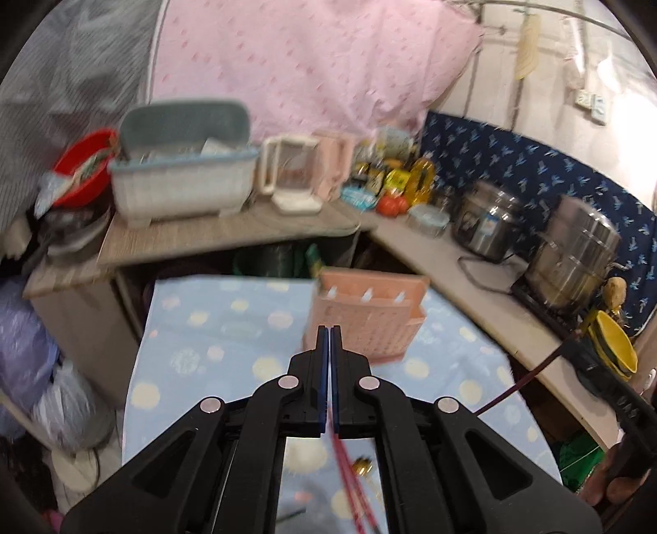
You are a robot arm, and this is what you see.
[request] depth from camera for the pink perforated utensil holder located at <370, 329>
Use a full sentence.
[reply] The pink perforated utensil holder located at <370, 329> has a depth from the camera of 0.362 m.
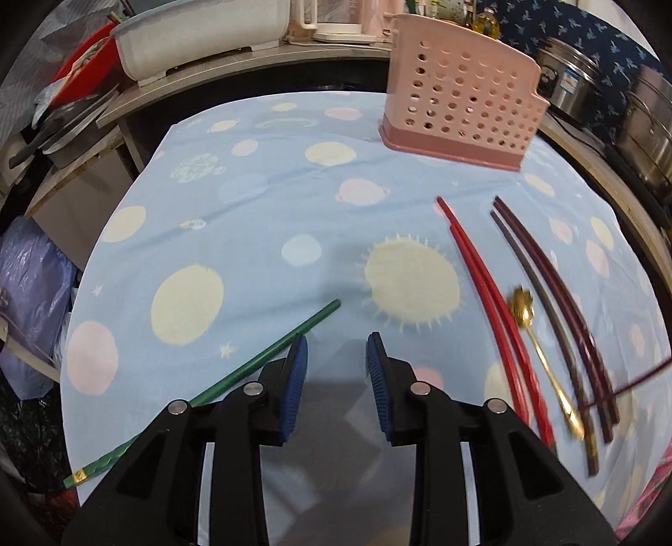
[request] depth from camera for the pink perforated utensil holder located at <460, 101>
Use a full sentence.
[reply] The pink perforated utensil holder located at <460, 101> has a depth from the camera of 0.186 m.
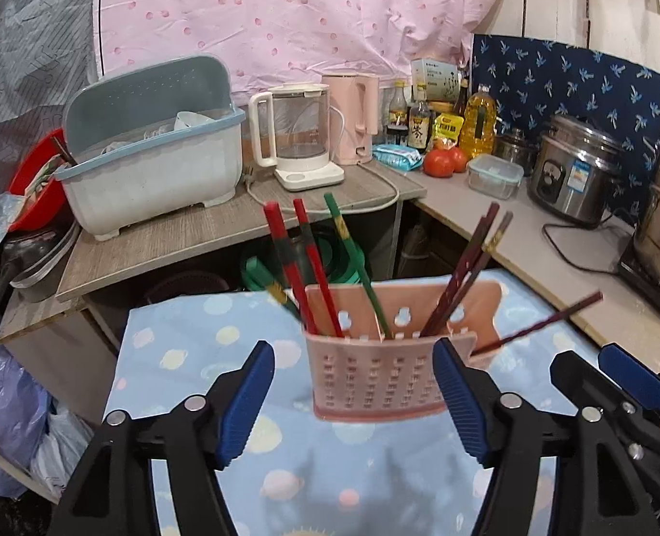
[request] depth from camera for the rice cooker located at <573, 174>
Use a full sentence.
[reply] The rice cooker located at <573, 174> has a depth from the camera of 0.503 m.
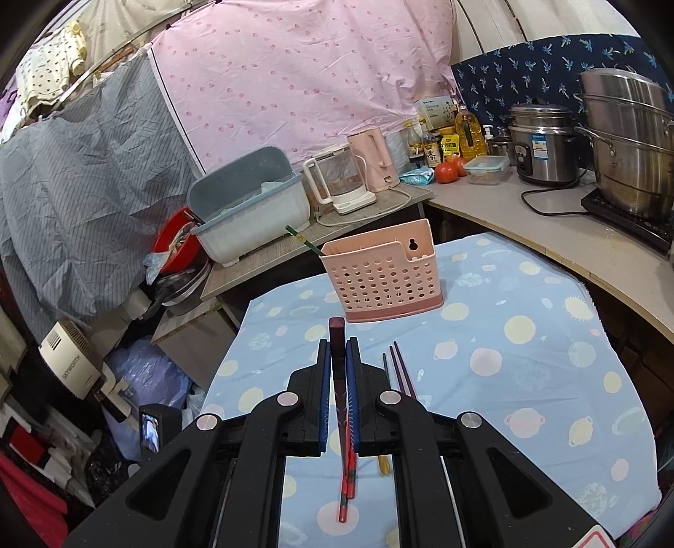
[request] depth from camera for the pink holder located at <381, 280>
Use a full sentence.
[reply] The pink holder located at <381, 280> has a depth from the camera of 0.425 m.
